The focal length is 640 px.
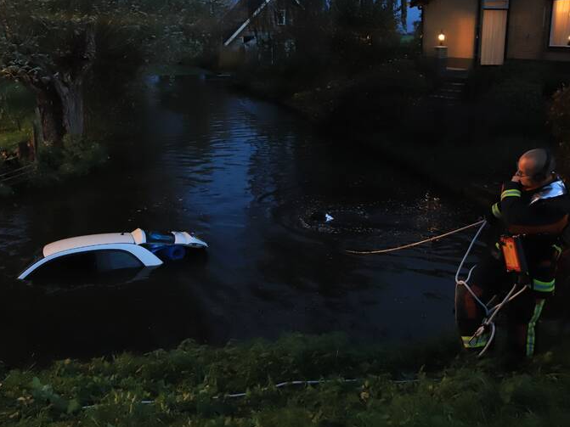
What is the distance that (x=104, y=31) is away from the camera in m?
20.4

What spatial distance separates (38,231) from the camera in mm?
14882

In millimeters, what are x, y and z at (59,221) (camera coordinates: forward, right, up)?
(15601, -5633, -216)

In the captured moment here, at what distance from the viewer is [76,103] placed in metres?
22.2

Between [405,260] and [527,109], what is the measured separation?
30.5 ft

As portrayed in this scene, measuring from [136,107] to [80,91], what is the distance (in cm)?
1182

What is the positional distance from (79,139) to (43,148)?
149 cm

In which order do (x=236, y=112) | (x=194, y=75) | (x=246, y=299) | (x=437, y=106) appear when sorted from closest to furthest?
1. (x=246, y=299)
2. (x=437, y=106)
3. (x=236, y=112)
4. (x=194, y=75)

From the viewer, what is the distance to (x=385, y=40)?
33335mm

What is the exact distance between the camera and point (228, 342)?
8.69 meters

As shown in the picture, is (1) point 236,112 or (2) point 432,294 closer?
(2) point 432,294

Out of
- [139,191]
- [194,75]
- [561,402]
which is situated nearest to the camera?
[561,402]

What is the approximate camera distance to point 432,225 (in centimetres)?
1566

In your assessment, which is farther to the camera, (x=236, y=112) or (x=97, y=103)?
(x=236, y=112)

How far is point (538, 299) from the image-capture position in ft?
17.9

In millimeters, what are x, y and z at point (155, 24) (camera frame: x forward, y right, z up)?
(20277, -4220, 6158)

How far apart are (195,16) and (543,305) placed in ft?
60.2

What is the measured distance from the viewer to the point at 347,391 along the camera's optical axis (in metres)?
5.96

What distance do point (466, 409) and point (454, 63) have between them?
2656 centimetres

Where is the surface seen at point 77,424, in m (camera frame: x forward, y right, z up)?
(4.97, -1.63, -1.67)

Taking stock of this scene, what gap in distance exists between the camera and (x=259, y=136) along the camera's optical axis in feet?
95.7

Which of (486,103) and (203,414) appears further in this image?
(486,103)

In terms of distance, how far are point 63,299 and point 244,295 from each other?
10.4 ft
